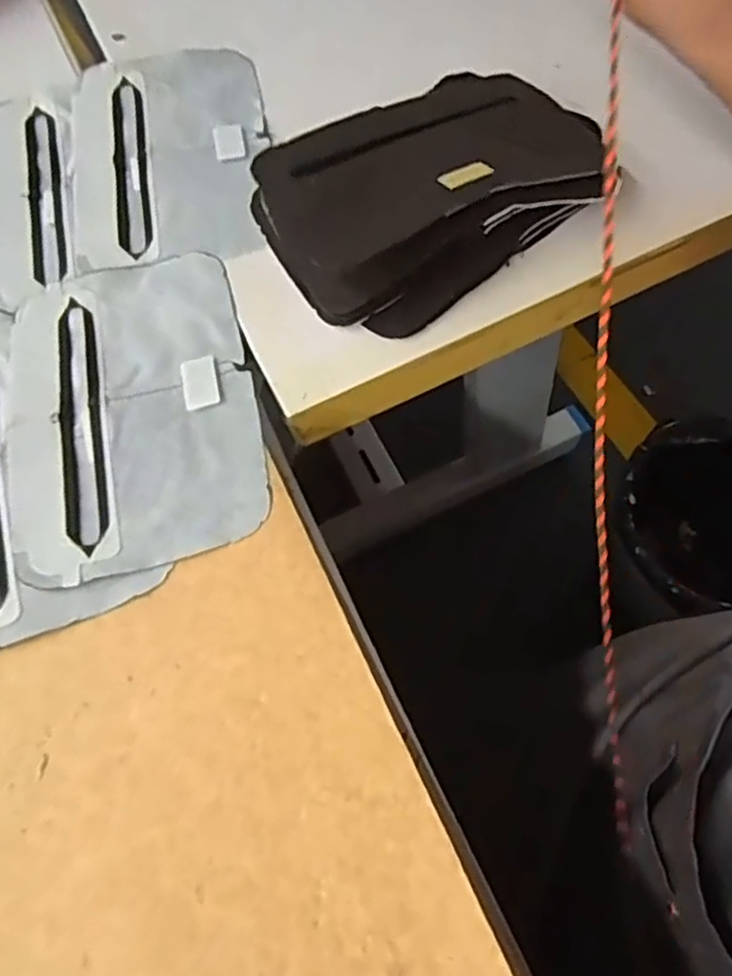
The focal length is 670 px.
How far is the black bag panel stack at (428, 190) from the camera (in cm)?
40.2
